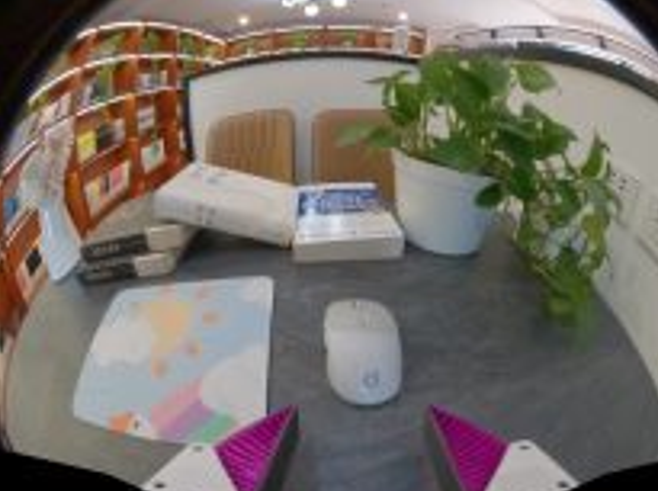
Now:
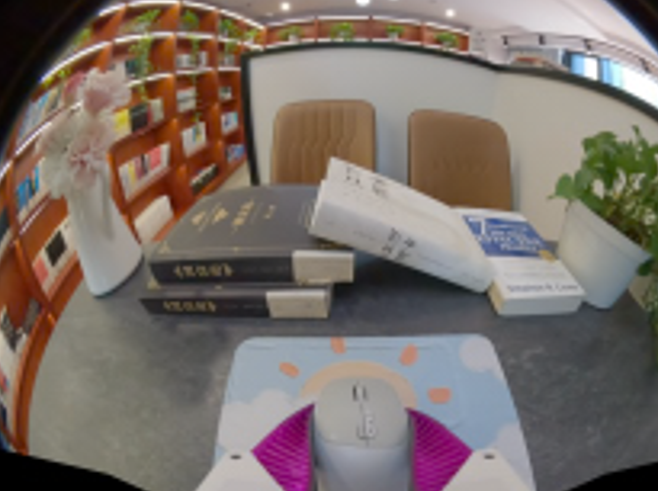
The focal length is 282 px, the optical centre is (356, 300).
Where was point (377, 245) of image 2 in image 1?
[191, 216]
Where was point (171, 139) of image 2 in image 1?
[132, 157]
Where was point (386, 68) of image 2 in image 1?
[308, 76]
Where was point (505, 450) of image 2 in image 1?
[244, 363]
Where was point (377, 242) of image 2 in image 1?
[190, 214]
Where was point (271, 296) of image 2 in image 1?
[135, 261]
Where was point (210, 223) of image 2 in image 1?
[116, 219]
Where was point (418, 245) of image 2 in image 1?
[218, 212]
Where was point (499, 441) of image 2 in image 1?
[242, 354]
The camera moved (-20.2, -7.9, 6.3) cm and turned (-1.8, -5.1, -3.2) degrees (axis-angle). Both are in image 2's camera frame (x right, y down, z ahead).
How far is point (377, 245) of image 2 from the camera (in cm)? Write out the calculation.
In image 1: (191, 216)
Lens distortion: too large to triangulate
Depth ≈ 26.1 cm
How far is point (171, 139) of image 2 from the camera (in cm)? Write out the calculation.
In image 1: (132, 157)
Lens distortion: too large to triangulate
Depth ≈ 156.1 cm
